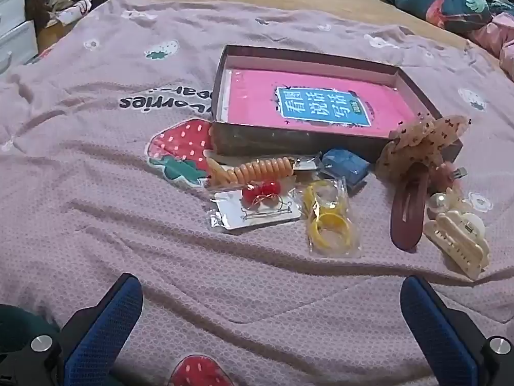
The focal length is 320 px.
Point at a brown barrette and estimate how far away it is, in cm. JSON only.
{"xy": [410, 214], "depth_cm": 28.2}
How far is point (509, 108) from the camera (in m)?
0.523
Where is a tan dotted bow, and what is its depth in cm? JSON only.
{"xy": [421, 142], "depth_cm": 29.5}
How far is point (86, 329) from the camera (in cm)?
7.4
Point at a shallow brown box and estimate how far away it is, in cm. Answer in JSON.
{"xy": [421, 96], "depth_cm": 43.9}
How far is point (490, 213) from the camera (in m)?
0.309
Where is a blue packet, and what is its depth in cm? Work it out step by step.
Pixel: (345, 166)
Opposite edges: (322, 156), (363, 179)
Size in the image = √((363 − 322)² + (179 − 156)²) = 47 px
Real size ≈ 4.7 cm
Depth = focal length × real size ÷ size in the image = 320 × 4.7 ÷ 47 = 32.0 cm
